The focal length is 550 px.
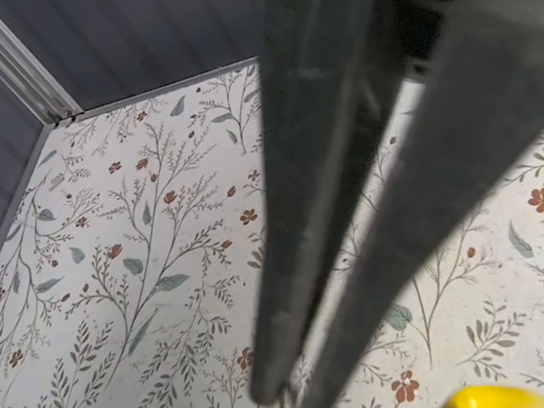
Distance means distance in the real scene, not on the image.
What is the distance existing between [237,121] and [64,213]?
0.223 m

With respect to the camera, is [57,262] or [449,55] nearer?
[449,55]

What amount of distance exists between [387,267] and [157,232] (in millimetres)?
488

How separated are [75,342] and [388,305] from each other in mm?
487

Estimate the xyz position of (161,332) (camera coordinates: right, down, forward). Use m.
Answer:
(-0.095, 0.101, 0.488)

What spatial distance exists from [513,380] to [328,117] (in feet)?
1.048

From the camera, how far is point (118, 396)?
1.546 ft

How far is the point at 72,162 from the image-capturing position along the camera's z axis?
689 mm

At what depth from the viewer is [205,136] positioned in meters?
0.609

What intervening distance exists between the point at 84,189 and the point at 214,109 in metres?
0.176

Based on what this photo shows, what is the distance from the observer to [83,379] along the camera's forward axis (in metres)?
0.496

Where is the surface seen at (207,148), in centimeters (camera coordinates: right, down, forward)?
(-6.9, -5.8, 59.7)

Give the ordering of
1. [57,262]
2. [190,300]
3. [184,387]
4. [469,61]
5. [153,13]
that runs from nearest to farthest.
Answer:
[469,61] → [184,387] → [190,300] → [57,262] → [153,13]

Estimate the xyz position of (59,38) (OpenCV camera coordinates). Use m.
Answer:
(-0.282, -0.208, 0.730)

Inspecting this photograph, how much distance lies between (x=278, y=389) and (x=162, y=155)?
53.4 cm

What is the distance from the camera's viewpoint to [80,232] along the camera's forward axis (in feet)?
1.998

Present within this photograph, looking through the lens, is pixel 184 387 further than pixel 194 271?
No

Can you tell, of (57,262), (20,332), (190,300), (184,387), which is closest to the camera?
(184,387)

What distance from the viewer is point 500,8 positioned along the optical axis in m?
0.074

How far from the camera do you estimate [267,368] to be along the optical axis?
0.350ft

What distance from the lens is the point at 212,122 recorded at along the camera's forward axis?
2.027 ft

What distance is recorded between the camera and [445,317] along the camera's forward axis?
389mm
